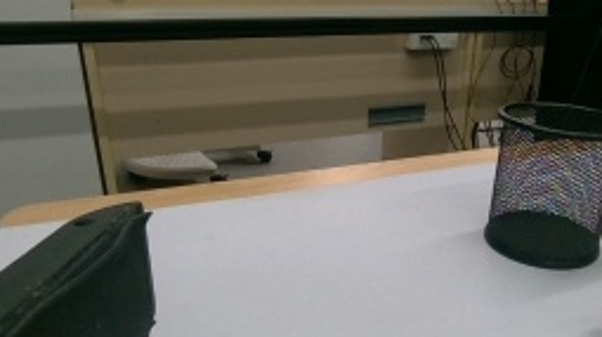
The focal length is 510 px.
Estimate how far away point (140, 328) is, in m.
0.08
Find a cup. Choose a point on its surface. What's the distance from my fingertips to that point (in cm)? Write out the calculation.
Where the fingertips would meet: at (384, 222), depth: about 11.4 cm
Cup: at (563, 140), depth: about 32.1 cm
Forward = object depth - fingertip depth = 32.1 - 11.4 = 20.7 cm
Right of the fingertips: about 13.0 cm
Down from the fingertips: about -3.8 cm
Distance = sqrt(forward^2 + right^2 + down^2) = sqrt(20.7^2 + 13.0^2 + (-3.8)^2) = 24.7 cm
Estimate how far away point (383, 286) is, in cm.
32.9
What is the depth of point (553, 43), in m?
1.37
